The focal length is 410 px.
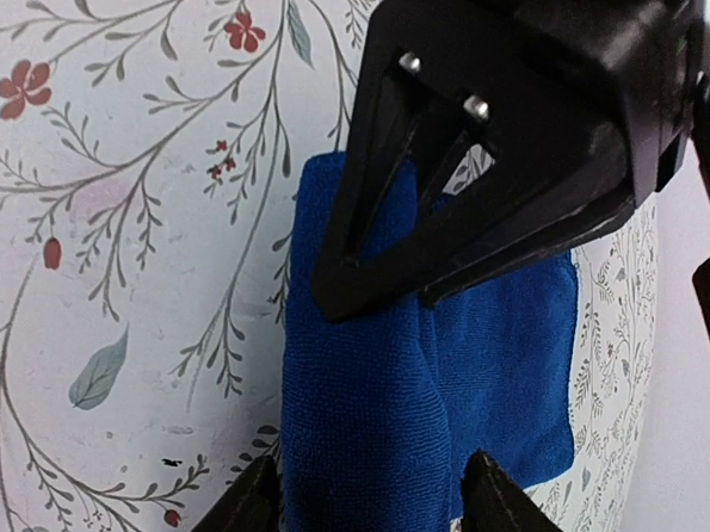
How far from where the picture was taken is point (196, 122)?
112mm

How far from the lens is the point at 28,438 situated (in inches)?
3.15

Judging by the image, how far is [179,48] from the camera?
0.351ft

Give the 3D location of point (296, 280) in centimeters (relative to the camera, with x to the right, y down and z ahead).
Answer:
(-1.6, 0.4, 10.9)

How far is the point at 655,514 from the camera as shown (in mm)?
367

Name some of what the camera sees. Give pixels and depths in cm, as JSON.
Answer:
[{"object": "blue towel", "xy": [352, 376], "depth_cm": 9.6}]

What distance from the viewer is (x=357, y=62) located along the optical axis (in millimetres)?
147

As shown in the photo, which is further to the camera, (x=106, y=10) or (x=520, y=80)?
(x=106, y=10)

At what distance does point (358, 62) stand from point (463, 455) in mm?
172

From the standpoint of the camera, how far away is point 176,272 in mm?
109

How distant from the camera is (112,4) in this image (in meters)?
0.093

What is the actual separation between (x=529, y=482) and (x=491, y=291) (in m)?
0.126

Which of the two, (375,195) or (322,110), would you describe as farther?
(322,110)

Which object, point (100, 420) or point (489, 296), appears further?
point (489, 296)

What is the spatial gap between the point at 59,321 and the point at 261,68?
100 millimetres

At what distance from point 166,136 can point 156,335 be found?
5.7cm

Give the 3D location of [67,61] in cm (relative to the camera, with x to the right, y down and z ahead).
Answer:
(-8.3, -5.9, 8.7)

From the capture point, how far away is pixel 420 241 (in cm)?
8.4
